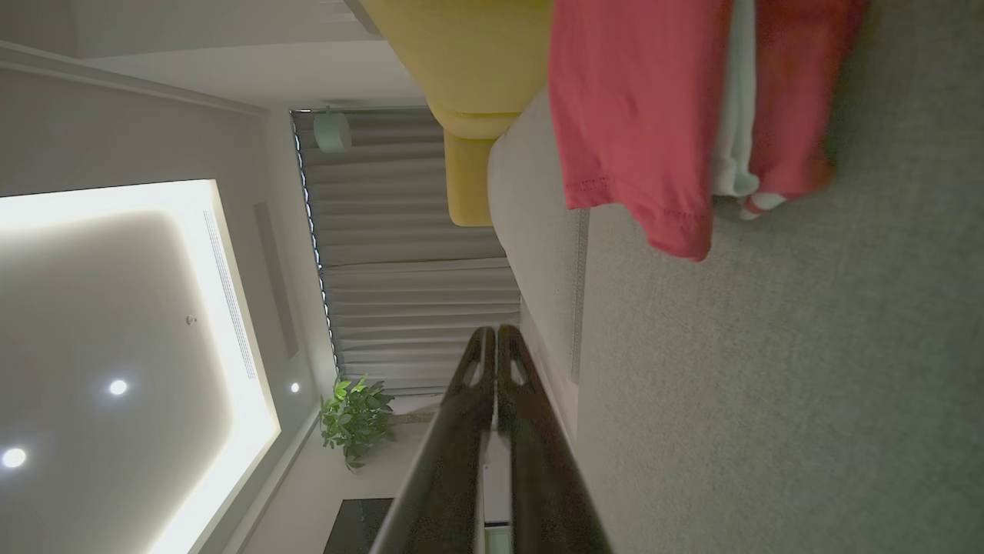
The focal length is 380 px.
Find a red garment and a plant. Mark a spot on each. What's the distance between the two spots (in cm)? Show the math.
Red garment: at (636, 48), depth ≈ 15.1 cm
Plant: at (357, 410), depth ≈ 341.8 cm
Offset in the image plane ≈ 164.9 cm
Depth offset = 341.8 - 15.1 = 326.7 cm
Distance = sqrt(offset in the image plane^2 + depth offset^2) = sqrt(164.9^2 + 326.7^2) = 366.0 cm
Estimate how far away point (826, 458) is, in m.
0.12
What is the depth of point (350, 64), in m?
1.86
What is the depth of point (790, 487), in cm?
13.5
